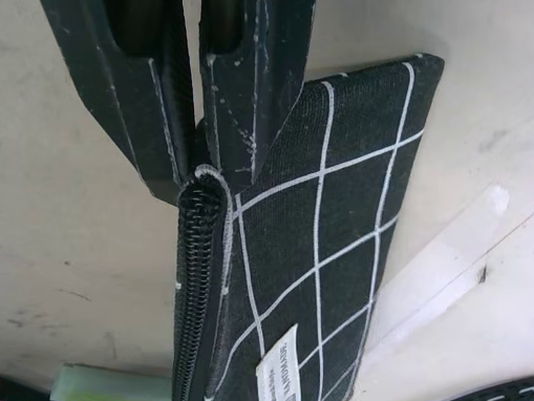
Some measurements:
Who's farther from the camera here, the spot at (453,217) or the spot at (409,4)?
the spot at (453,217)

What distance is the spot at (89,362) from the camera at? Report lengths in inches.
about 8.8 inches

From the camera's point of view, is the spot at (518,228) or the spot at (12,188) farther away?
the spot at (518,228)

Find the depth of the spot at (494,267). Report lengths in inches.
about 9.6 inches

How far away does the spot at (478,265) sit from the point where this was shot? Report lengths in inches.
about 9.4 inches

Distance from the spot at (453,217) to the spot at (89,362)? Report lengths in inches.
about 8.3 inches

